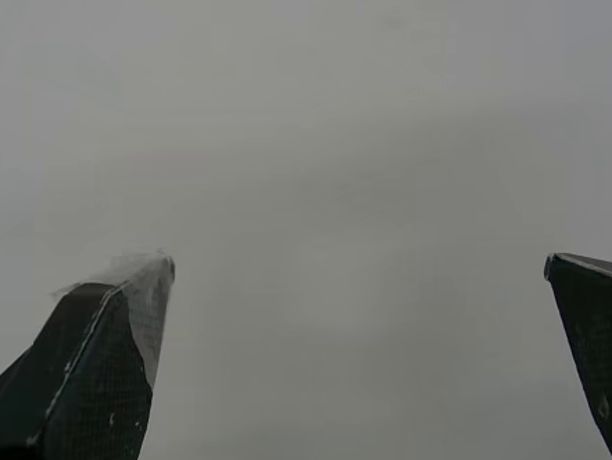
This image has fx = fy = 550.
Input: Now determine: the surface at (158,349) or the surface at (414,4), which is farther from the camera? Return JSON.
Output: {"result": "surface at (414,4)"}
Input: Give the 3D distance separating the surface at (151,335) and the surface at (158,349). Report lengths in centimetres. Return JSON.
Output: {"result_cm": 0.5}
Input: Now find how far the surface at (107,298) is from the surface at (608,359). Report lengths in centimetres. Return JSON.
Output: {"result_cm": 7.3}
Input: Estimate depth: the surface at (151,335). Report lengths in centimetres. Return JSON.
Output: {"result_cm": 8.8}
Input: Is it the case that the surface at (160,263) is closer to the camera than the surface at (107,298)? Return JSON.
Output: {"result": false}
Input: What's the depth of the surface at (596,353) in this frame, in centimetres? Return JSON.
Output: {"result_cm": 8.5}
Input: What is the depth value of the surface at (608,359), in centimetres? Return JSON.
Output: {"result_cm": 8.1}
